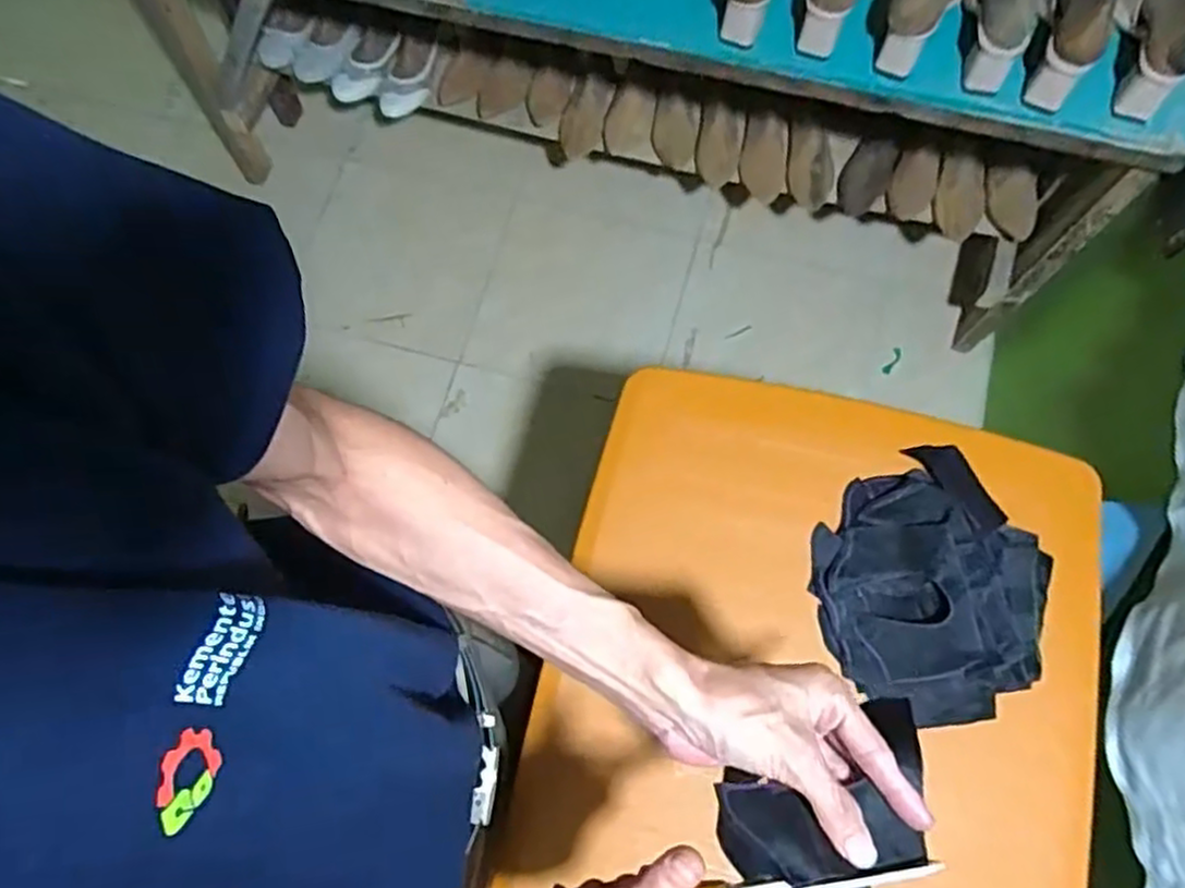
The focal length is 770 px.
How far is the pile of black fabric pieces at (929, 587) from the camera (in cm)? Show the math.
Edges: (928, 445), (928, 729)
Actual size ≈ 26.0 cm
Apparent size = 729 - 445 = 284 px
Distance = focal length × actual size / apparent size = 770 × 26.0 / 284 = 70.5 cm
